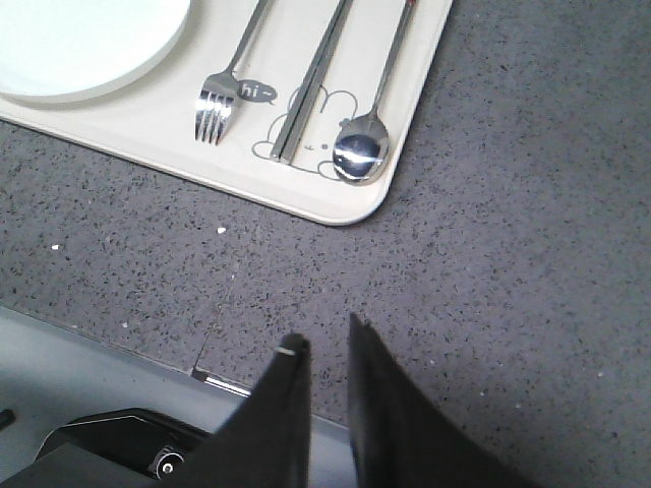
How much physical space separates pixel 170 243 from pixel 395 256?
141mm

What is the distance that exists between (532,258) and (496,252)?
22 mm

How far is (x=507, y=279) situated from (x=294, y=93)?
0.633 ft

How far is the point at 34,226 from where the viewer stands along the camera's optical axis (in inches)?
12.57

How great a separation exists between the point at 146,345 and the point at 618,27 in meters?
0.408

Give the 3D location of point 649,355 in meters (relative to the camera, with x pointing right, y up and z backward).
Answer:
(0.188, -0.071, -0.290)

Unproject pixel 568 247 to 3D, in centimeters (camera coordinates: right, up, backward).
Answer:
(15.4, -1.0, -31.5)

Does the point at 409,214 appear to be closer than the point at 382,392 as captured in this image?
No

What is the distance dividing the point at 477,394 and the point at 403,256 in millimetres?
89

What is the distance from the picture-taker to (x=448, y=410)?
27.8cm

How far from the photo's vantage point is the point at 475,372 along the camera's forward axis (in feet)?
0.938

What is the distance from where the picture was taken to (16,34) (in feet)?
1.228

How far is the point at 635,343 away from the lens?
293 mm

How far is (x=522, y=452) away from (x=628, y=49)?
303 millimetres

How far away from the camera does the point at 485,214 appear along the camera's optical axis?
1.064ft

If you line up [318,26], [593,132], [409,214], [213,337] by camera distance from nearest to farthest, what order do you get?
[213,337] < [409,214] < [593,132] < [318,26]

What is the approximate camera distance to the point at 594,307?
0.301m

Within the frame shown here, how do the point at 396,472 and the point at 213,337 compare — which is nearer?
the point at 396,472

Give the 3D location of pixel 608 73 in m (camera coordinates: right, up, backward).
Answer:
(0.209, 0.116, -0.369)

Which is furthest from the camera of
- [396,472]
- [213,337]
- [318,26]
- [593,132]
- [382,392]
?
[318,26]

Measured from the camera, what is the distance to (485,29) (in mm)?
386

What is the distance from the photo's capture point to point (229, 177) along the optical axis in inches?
13.10

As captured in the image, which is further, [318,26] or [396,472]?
[318,26]
